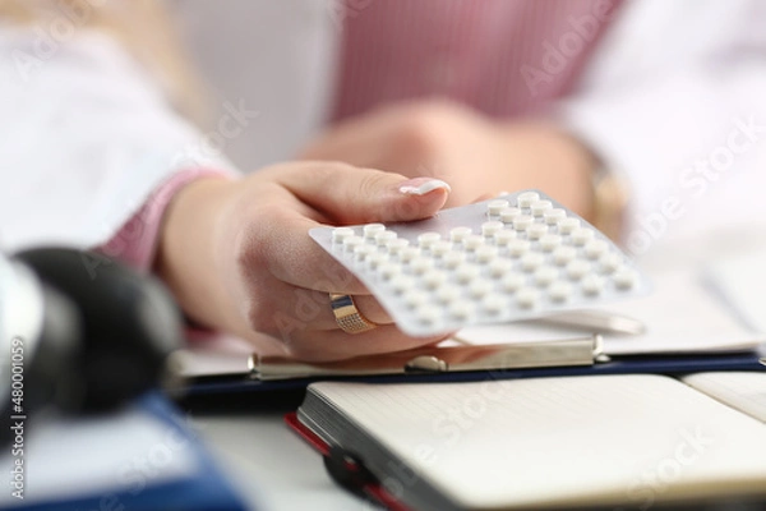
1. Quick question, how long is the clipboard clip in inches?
4.7 in
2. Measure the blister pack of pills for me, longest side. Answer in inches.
3.6 in
